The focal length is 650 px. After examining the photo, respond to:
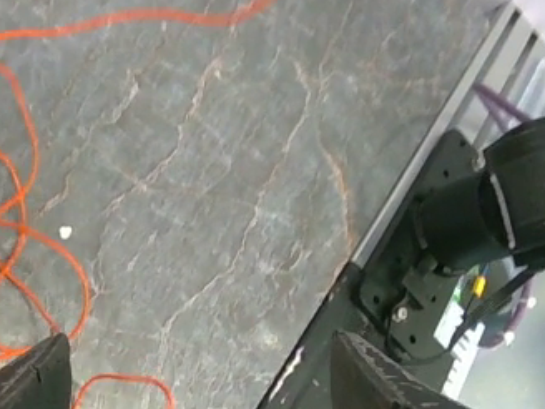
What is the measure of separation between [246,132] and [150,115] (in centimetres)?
7.0

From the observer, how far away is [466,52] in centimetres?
62.1

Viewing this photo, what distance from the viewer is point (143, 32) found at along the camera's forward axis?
411 mm

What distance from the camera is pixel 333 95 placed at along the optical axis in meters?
0.498

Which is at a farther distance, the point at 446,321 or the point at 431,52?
the point at 431,52

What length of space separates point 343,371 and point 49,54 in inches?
11.72

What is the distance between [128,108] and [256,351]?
16.4 centimetres

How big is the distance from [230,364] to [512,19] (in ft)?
1.621

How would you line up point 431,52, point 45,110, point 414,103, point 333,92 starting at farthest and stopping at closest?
1. point 431,52
2. point 414,103
3. point 333,92
4. point 45,110

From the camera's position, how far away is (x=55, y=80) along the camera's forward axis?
36.4 centimetres

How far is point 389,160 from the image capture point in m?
0.512

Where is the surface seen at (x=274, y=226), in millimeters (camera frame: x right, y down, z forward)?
(1, 15, 426)

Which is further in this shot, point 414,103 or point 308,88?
point 414,103

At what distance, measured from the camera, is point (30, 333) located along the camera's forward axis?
31.1 centimetres

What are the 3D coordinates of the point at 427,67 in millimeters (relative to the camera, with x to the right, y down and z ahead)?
(130, -114, 578)

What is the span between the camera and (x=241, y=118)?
0.437m

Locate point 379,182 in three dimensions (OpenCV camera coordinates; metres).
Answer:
(0.078, -0.016, 0.498)

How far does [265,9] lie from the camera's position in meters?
0.483

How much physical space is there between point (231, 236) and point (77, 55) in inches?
5.52

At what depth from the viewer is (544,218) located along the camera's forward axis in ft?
1.289

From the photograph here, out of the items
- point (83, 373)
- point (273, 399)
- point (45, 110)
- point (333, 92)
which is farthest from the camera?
point (333, 92)

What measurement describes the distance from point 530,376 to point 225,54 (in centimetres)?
34.8

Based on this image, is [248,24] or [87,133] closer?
[87,133]
